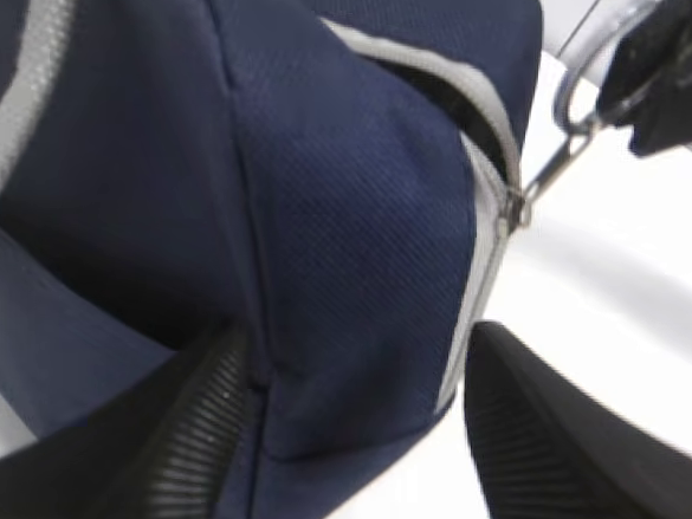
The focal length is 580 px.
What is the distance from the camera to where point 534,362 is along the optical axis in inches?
3.95

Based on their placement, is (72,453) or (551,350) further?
(551,350)

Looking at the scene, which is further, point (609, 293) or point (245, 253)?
point (609, 293)

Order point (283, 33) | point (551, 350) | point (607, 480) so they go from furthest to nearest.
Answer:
point (551, 350) > point (283, 33) > point (607, 480)

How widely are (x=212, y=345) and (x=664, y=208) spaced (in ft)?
1.70

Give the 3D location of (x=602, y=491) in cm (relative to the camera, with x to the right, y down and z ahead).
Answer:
(2.8, 2.5, 6.5)

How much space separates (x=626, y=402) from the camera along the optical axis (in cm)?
37.5

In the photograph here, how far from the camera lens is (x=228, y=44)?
99 mm

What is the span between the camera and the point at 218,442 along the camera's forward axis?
102mm

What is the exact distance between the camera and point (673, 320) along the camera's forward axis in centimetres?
43.3

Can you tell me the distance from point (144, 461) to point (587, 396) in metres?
0.06

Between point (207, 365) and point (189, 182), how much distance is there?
0.04 metres

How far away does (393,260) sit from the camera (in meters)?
0.12

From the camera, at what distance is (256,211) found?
107 mm

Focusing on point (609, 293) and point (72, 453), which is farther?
point (609, 293)

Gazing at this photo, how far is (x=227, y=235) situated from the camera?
4.57 inches

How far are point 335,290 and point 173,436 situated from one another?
0.169 ft

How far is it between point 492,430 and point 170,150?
8.2cm

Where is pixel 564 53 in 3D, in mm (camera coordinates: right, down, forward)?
(256, -241, 674)

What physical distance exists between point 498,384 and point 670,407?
0.34 metres

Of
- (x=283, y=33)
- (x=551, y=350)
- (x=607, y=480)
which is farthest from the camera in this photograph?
(x=551, y=350)

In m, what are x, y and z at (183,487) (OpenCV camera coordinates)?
(-0.022, 0.032, 0.083)

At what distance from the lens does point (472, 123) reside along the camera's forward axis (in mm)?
134
